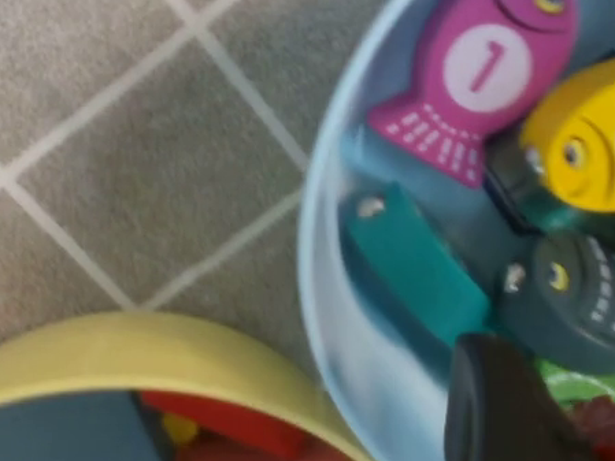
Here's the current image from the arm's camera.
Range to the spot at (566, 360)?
About 6.1 inches
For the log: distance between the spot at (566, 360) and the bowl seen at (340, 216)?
About 1.9 inches
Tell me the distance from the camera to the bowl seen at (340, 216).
About 6.3 inches
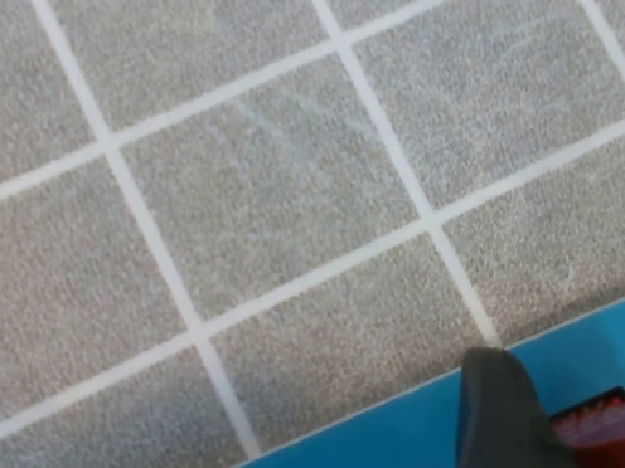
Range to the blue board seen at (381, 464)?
About 5.2 inches
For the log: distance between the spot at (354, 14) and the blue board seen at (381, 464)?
About 3.3 inches
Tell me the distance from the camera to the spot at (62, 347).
About 5.5 inches
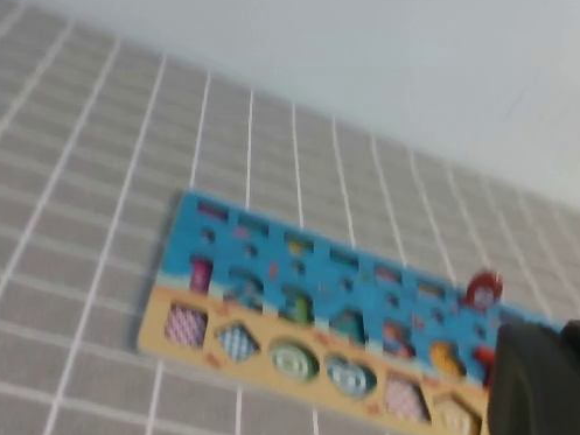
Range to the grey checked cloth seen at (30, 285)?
About 16.2 inches
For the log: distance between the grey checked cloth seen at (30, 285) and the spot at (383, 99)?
About 18.6 inches
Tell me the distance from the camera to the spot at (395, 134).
About 31.3 inches
